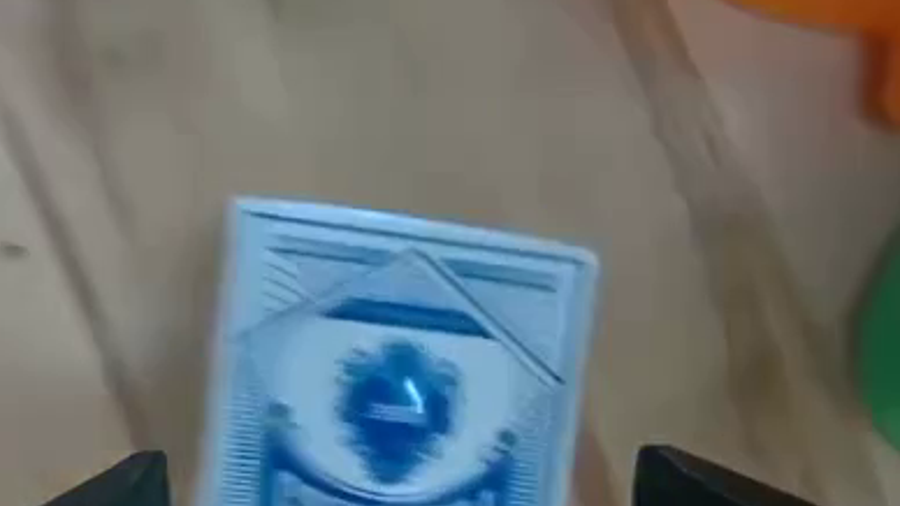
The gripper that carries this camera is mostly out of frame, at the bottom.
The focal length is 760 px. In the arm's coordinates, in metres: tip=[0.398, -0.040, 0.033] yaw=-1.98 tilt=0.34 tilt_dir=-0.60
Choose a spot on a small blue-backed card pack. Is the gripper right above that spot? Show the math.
Small blue-backed card pack: at (388, 495)
Spot straight below the gripper: (402, 468)
Gap right in the picture: about -0.002 m
Gap up in the picture: about -0.004 m
Picture right, in the arm's axes = (cos(yaw), sin(yaw)) = (cos(-1.98), sin(-1.98)) = (-0.398, -0.917)
Picture up, in the arm's axes = (-sin(yaw), cos(yaw)) = (0.917, -0.398)
Move = gap right * picture right + gap up * picture up = -0.002 * (-0.398, -0.917) + (-0.004) * (0.917, -0.398) = (-0.003, 0.003) m
New position = tip + move = (0.398, -0.040) + (-0.003, 0.003) = (0.395, -0.037) m
Distance to move = sqrt((-0.003)^2 + 0.003^2) = 0.004 m
Lined up (within 0.02 m)? 0.004 < 0.02, so yes
